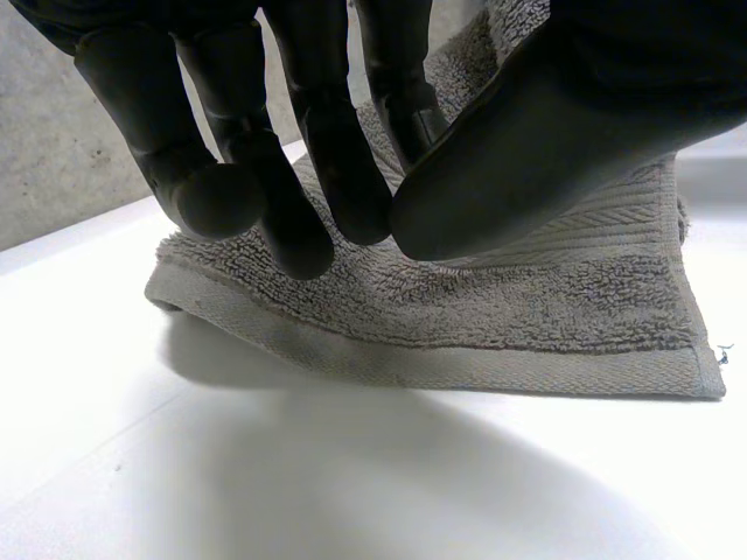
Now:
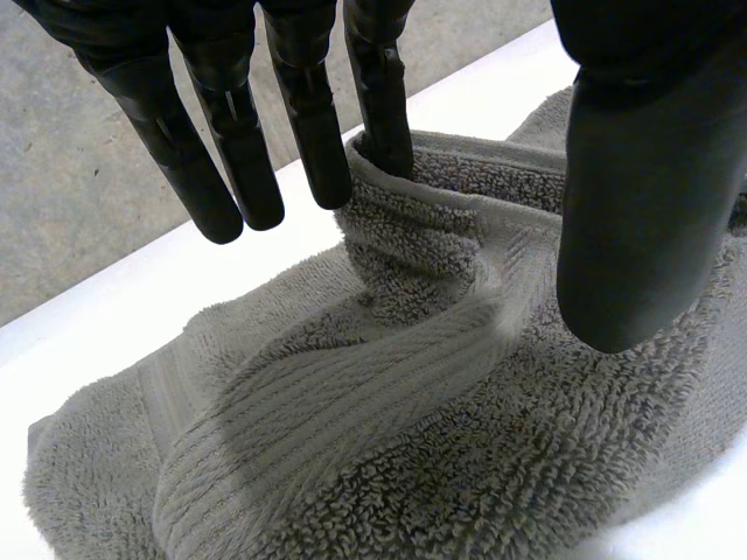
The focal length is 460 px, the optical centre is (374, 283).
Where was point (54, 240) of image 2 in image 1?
out of view
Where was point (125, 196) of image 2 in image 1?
out of view
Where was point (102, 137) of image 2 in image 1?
out of view
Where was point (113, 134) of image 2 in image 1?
out of view
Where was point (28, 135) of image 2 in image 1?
out of view
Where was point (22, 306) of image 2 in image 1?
out of view
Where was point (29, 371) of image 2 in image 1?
out of view
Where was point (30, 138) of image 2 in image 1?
out of view
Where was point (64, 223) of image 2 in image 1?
out of view
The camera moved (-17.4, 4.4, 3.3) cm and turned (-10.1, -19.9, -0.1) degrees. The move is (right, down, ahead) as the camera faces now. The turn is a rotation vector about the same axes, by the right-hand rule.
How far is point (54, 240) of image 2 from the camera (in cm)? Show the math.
Same point in image 1: out of view, so can't triangulate
Estimated depth ≈ 52.5 cm
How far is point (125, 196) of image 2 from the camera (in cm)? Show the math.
Same point in image 1: out of view, so can't triangulate
Estimated depth ≈ 54.5 cm
